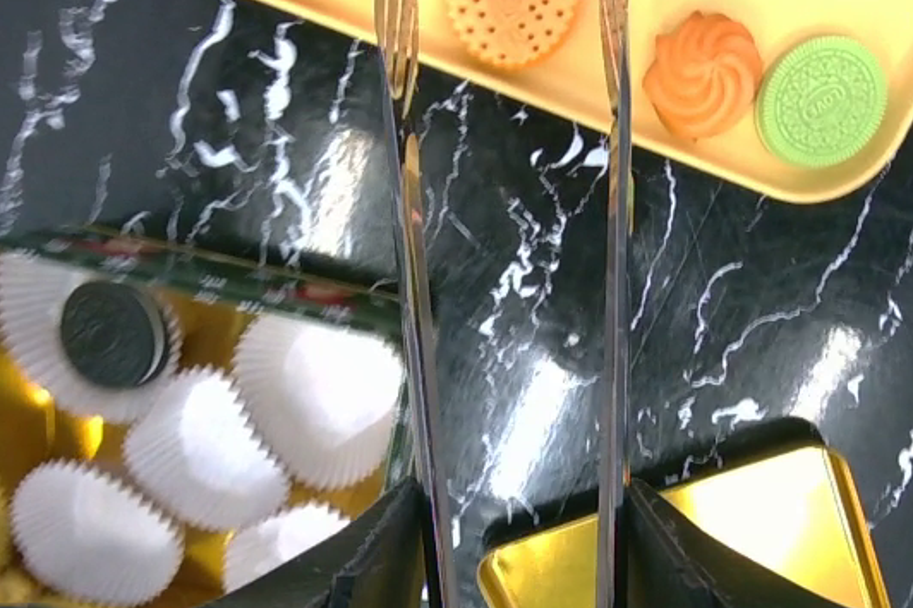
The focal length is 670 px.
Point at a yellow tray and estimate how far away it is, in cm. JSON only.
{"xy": [908, 23], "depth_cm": 23.7}
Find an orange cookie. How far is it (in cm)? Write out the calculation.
Position in the image: (508, 26)
Opposite edges: (453, 27), (570, 27)
Span in pixels = 570 - 453 = 117 px
Physical span ≈ 4.1 cm
Depth = focal length × physical span / span in pixels = 670 × 4.1 / 117 = 23.5 cm
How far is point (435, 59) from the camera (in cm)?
24.1
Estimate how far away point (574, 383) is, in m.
0.296
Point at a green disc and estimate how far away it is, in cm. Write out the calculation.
Position in the image: (824, 91)
Opposite edges: (779, 61), (864, 146)
Span in pixels = √((864 - 779)² + (146 - 61)²) = 120 px
Physical span ≈ 4.4 cm
Depth = focal length × physical span / span in pixels = 670 × 4.4 / 120 = 24.6 cm
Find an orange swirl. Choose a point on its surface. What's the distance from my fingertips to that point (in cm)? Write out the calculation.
Where the fingertips would meet: pixel (520, 491), depth ≈ 14.9 cm
Orange swirl: pixel (702, 78), depth ≈ 23.6 cm
Ahead = object depth - fingertip depth = 23.6 - 14.9 = 8.7 cm
Right of the fingertips ≈ 6.3 cm
Down from the fingertips ≈ -13.4 cm
Straight-line distance = √(ahead² + right² + down²) = √(8.7² + 6.3² + (-13.4)²) = 17.2 cm
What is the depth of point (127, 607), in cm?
31.2
